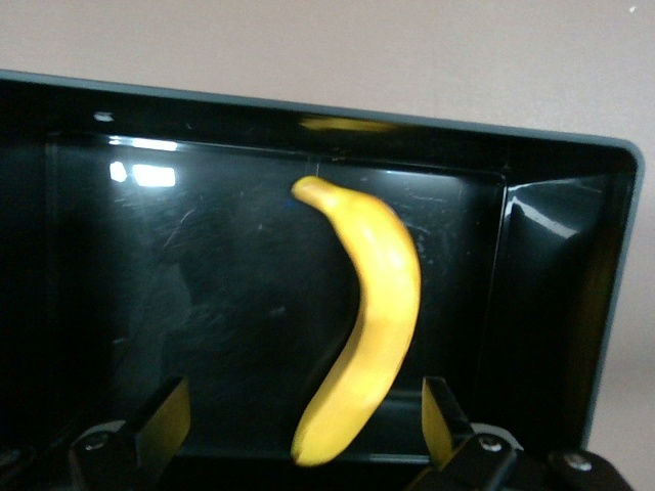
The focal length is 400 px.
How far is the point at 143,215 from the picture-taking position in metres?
0.255

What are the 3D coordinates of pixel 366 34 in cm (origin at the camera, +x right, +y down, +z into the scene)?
(2.3, -13.7, 25.0)

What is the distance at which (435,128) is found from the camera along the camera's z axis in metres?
0.163

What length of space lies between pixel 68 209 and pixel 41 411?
0.136 m

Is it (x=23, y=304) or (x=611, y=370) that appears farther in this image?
(x=611, y=370)

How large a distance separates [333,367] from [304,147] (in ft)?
0.471

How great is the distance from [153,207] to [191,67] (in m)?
0.091

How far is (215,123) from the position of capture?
195 mm

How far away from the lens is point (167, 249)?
0.259 meters

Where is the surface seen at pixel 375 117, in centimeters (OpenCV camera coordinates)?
(1.8, -5.3, 15.7)

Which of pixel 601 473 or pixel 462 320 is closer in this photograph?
pixel 601 473

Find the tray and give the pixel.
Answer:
[553,256]

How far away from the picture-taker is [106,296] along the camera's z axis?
260mm

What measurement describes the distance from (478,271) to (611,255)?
10.0cm

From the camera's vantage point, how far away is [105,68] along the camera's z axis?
0.794 feet

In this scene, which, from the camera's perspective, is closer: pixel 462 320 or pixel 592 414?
pixel 592 414

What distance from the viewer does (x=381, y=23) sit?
24.9 centimetres

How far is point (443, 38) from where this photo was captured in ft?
0.831

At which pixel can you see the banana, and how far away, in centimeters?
(374, 307), 23.7 centimeters
